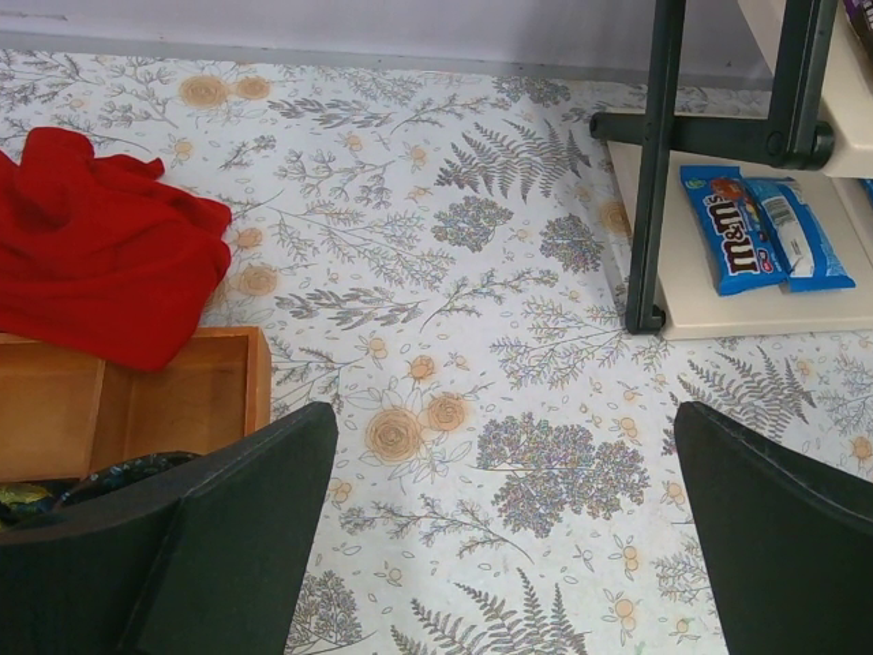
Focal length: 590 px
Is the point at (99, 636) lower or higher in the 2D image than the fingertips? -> Lower
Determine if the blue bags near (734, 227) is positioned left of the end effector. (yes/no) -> No
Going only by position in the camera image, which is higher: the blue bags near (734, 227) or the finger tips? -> The blue bags near (734, 227)
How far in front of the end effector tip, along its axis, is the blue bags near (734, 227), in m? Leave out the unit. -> 0.314
